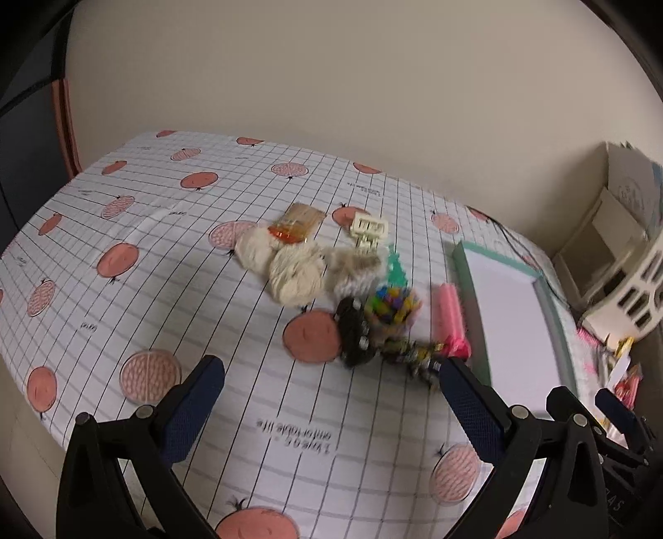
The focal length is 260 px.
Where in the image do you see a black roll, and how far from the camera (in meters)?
[352, 332], 0.249 meters

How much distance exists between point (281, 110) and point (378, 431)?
0.642 m

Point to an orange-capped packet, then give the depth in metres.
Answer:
(296, 221), 0.331 metres

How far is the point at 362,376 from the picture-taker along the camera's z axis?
0.233m

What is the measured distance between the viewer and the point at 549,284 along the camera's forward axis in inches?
16.31

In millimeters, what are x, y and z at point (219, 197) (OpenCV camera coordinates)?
(-174, -138, 357)

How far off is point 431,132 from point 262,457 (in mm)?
653

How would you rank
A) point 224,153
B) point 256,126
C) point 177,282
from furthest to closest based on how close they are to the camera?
point 256,126 > point 224,153 > point 177,282

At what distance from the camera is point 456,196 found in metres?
0.575

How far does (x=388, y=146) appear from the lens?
0.526 m

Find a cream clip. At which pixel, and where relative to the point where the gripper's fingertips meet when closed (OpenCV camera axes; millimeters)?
(369, 227), offset (55, -115, 216)

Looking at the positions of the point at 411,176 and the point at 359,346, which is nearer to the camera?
the point at 359,346

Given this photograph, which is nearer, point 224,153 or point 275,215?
point 275,215

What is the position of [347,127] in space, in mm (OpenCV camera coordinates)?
(39, -364, 508)

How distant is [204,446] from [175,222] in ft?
0.955

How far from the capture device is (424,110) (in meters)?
0.447

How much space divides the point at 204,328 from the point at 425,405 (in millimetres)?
234

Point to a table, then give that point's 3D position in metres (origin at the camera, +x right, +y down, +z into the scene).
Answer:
[124, 231], at (-0.302, -0.078, 0.278)

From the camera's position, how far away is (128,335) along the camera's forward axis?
20.0cm

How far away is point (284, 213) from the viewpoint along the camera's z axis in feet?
1.181

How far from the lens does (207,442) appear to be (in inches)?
6.54
